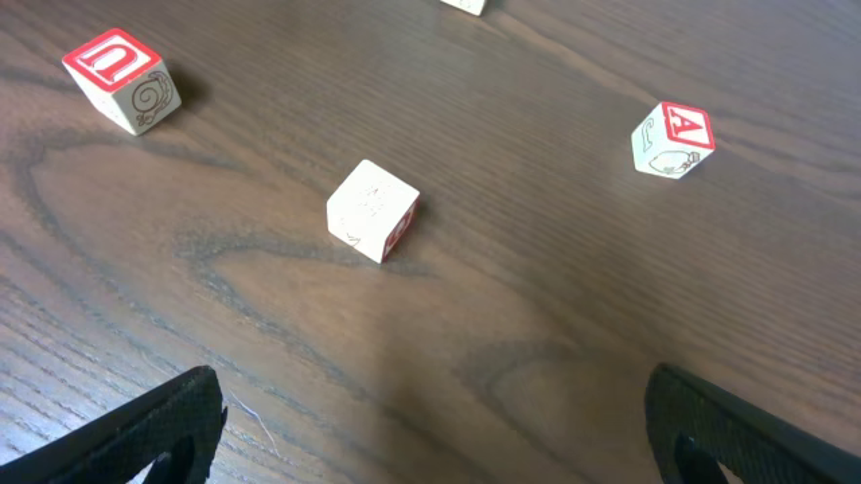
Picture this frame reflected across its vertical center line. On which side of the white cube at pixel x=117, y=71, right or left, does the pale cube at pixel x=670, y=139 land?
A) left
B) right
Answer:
A)
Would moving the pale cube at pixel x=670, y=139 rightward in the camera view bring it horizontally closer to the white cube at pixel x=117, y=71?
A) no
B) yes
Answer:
A)
